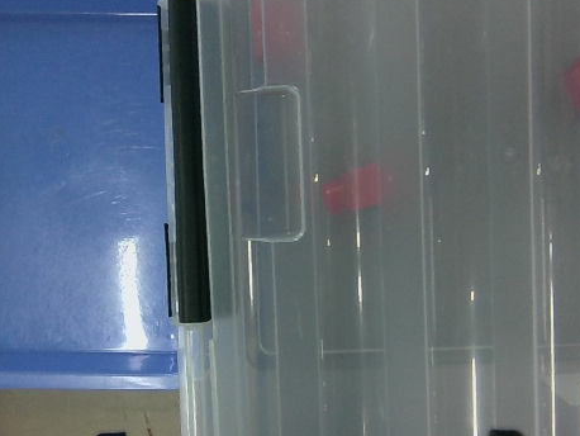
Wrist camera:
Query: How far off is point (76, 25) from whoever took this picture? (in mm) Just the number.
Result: 477
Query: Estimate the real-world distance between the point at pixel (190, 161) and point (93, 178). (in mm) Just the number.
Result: 202
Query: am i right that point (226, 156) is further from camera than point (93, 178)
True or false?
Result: false
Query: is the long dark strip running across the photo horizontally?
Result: no, it runs vertically
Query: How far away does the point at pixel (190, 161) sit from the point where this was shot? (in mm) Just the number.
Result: 315
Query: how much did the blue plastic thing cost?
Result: can't tell from the photo
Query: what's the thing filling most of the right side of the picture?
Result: it looks like a clear, ridged plastic lid or container.
